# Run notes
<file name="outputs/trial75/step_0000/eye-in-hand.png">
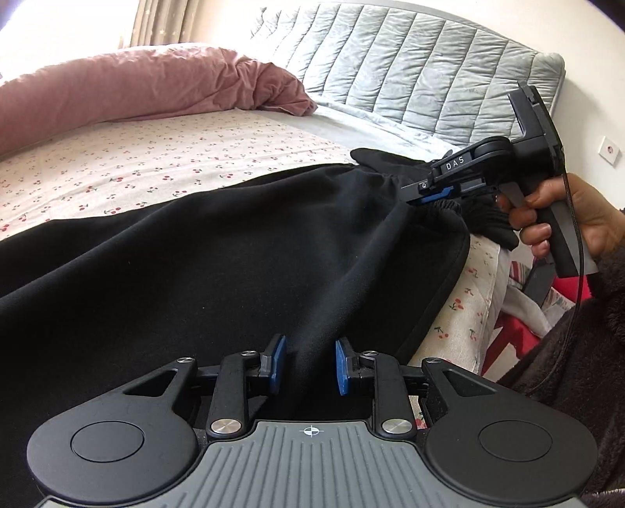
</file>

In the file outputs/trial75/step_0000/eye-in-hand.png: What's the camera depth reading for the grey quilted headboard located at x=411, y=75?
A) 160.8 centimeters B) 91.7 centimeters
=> B
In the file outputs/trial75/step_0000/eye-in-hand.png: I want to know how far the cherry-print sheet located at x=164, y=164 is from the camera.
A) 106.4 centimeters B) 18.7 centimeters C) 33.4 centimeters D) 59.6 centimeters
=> C
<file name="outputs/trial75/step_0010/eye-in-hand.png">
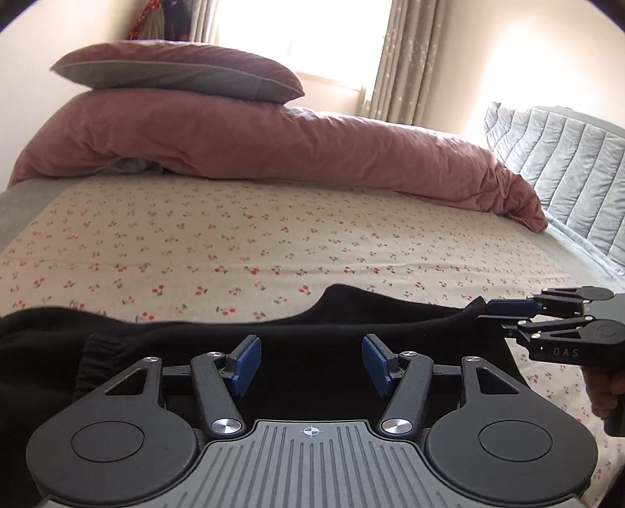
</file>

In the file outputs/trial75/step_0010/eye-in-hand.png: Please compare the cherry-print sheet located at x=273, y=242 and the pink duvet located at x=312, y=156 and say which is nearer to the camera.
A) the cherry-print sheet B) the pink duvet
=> A
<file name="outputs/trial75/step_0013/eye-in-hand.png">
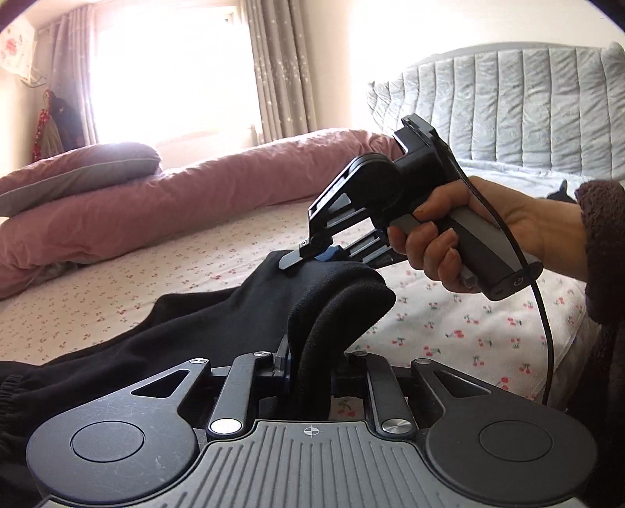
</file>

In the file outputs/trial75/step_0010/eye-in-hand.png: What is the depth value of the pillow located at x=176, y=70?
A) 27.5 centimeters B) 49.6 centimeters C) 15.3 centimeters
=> B
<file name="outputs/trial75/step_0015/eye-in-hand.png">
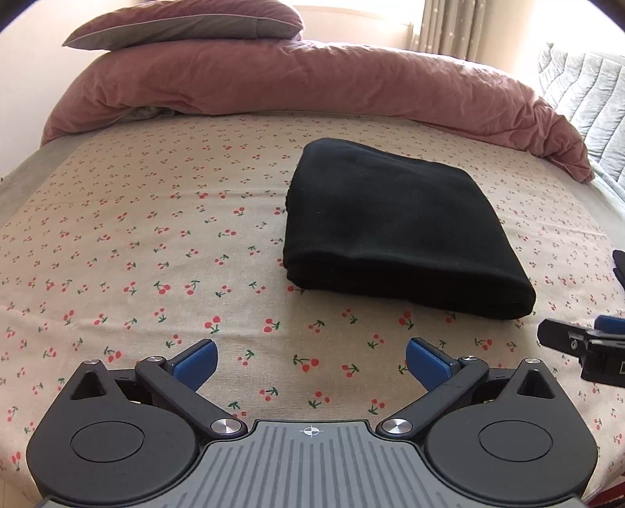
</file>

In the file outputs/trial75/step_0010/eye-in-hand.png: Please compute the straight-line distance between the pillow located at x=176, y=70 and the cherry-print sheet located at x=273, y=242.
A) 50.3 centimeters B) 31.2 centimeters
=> A
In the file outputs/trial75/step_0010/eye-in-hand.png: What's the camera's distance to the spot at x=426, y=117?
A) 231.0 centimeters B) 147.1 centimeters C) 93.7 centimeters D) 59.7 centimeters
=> A
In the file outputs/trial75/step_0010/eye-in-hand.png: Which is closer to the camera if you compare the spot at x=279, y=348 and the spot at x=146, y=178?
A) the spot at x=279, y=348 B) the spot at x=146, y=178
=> A
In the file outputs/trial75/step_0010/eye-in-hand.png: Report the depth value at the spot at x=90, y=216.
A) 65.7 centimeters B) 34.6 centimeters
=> B
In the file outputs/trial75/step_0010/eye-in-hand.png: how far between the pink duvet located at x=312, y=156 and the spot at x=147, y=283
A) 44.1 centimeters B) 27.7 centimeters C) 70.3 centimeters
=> A
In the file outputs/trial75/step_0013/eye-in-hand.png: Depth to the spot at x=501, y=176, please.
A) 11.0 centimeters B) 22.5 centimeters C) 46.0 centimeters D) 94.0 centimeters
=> D
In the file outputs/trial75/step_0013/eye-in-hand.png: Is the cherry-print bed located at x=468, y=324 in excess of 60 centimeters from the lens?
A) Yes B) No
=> B
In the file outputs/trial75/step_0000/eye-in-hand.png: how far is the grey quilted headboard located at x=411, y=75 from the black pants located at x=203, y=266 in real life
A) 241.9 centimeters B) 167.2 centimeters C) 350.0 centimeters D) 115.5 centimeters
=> D
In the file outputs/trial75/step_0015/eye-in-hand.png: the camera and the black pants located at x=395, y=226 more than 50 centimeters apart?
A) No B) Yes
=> A
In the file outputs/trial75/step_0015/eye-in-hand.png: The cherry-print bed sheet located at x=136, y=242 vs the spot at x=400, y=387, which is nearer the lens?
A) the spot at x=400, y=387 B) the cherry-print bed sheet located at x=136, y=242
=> A
